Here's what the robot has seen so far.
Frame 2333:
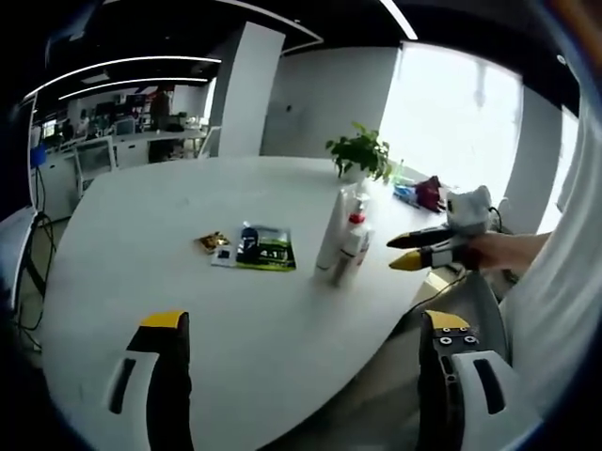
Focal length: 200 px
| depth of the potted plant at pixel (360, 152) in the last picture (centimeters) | 99.3 |
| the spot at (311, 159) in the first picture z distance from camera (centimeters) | 157.8 |
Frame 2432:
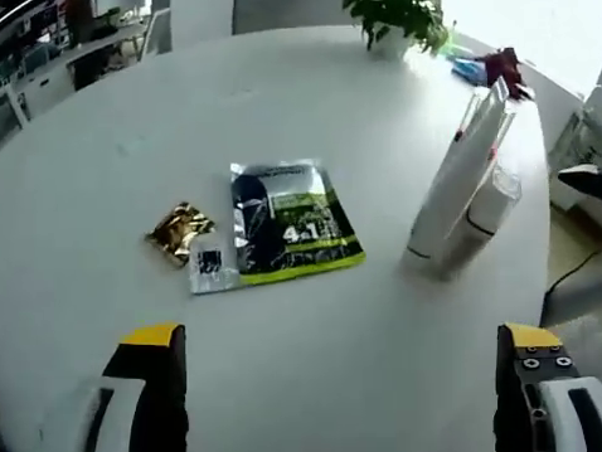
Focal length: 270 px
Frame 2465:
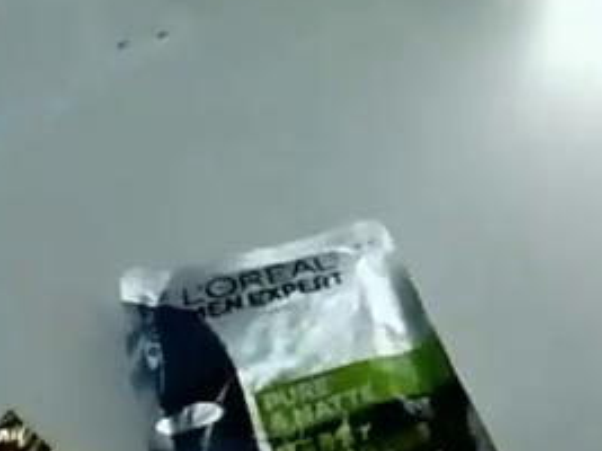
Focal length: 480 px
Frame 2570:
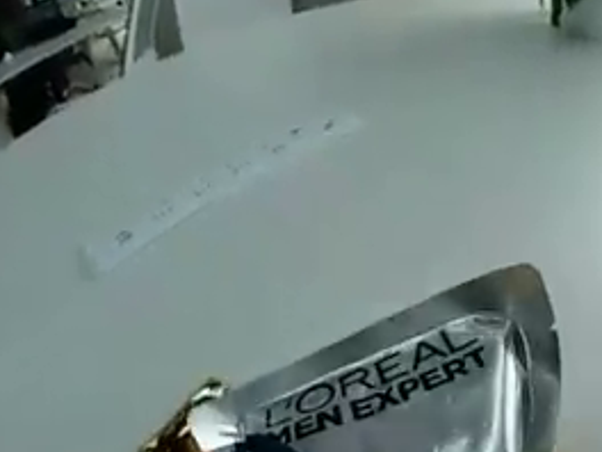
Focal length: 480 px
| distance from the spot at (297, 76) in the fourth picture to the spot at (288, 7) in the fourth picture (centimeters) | 243.8 |
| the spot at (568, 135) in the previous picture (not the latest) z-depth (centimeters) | 27.4 |
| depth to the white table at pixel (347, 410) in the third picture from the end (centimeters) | 16.5 |
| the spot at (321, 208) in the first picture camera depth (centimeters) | 69.2 |
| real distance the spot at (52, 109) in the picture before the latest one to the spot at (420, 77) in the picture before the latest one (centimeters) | 25.8 |
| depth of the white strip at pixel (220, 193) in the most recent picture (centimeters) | 43.7 |
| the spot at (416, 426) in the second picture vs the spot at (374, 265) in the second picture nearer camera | spot at (416, 426) in the second picture |
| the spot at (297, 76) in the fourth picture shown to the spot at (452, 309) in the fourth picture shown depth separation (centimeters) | 54.9 |
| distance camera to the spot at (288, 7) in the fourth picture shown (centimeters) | 281.0 |
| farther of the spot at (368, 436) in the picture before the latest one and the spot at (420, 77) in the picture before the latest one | spot at (420, 77) in the picture before the latest one |
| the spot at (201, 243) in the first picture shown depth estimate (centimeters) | 38.8 |
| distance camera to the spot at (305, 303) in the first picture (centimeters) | 31.9 |
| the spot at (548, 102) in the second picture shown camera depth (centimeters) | 120.8 |
